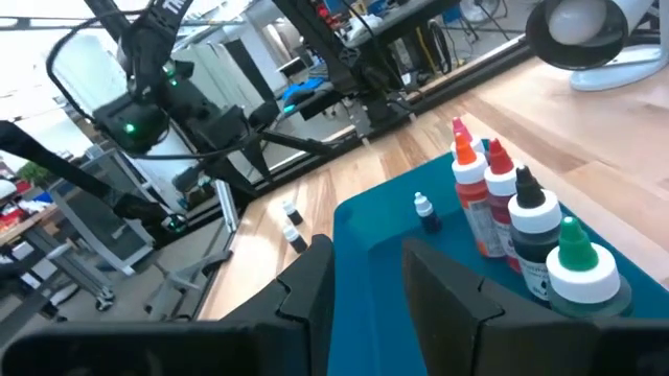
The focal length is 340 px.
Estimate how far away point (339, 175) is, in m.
0.662
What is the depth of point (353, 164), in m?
0.670
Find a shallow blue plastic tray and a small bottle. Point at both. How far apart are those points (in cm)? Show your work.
Shallow blue plastic tray: pixel (374, 349), depth ≈ 29.3 cm
Small bottle: pixel (431, 220), depth ≈ 37.6 cm
Offset across the image ≈ 12.6 cm
Depth offset = 37.6 − 29.3 = 8.3 cm
Total distance = √(offset across the image² + depth offset²) = √(12.6² + 8.3²) = 15.1 cm
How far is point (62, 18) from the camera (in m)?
3.677
